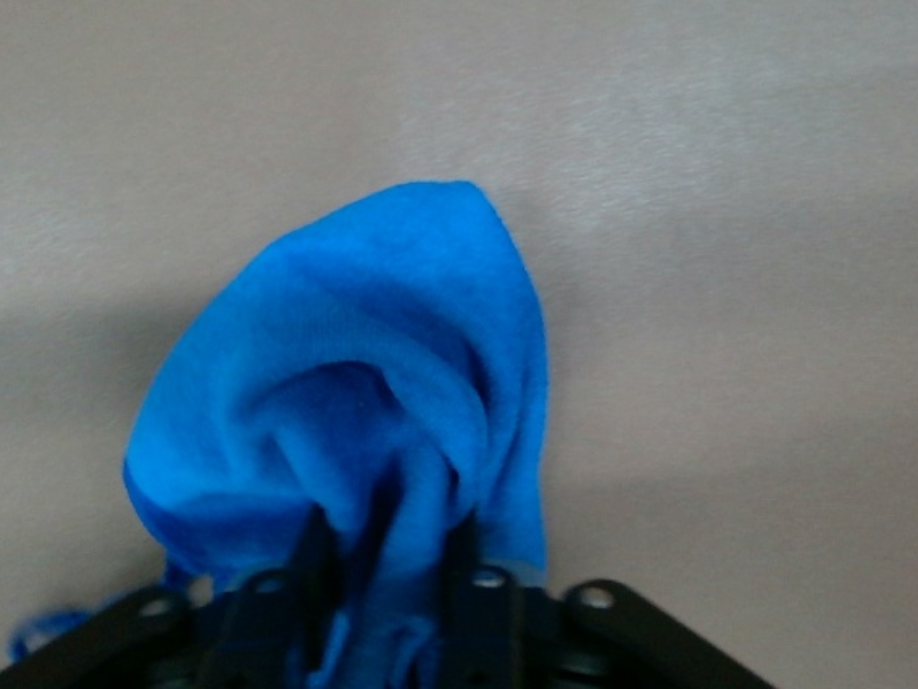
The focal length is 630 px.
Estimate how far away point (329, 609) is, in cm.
13.0
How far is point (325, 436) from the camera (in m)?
0.126
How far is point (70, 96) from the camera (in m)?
0.153
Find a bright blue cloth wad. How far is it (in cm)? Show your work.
Position in the image: (362, 378)
Endpoints: (215, 583), (533, 288)
Size in the image = sqrt((533 - 215)^2 + (583 - 288)^2) = 434 px
True size: about 9.7 cm
Distance from the camera = focal length * true size / size in the image = 630 * 9.7 / 434 = 14.1 cm
